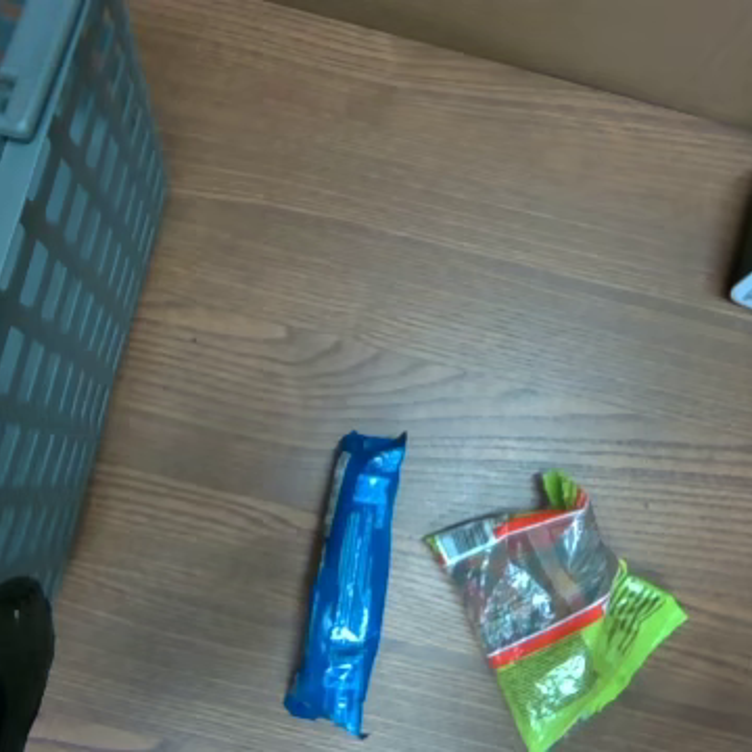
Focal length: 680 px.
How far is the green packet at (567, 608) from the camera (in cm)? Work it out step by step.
Physical span ≈ 13.9 cm
Endpoints: (517, 514), (614, 697)
Span in pixels = √((614 - 517)² + (697 - 514)²) = 207 px
Depth = focal length · physical span / span in pixels = 680 · 13.9 / 207 = 45.7 cm
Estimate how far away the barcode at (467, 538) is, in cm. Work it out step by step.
Physical span ≈ 3.8 cm
Endpoints: (440, 551), (492, 528)
Span in pixels = √((492 - 440)² + (551 - 528)²) = 57 px
Depth = focal length · physical span / span in pixels = 680 · 3.8 / 57 = 45.3 cm
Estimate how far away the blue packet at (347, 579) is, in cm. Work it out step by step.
Physical span ≈ 4.3 cm
Endpoints: (319, 575), (385, 586)
Span in pixels = √((385 - 319)² + (586 - 575)²) = 67 px
Depth = focal length · physical span / span in pixels = 680 · 4.3 / 67 = 43.6 cm
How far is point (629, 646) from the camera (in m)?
0.464
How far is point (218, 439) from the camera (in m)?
0.474
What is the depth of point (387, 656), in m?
0.459
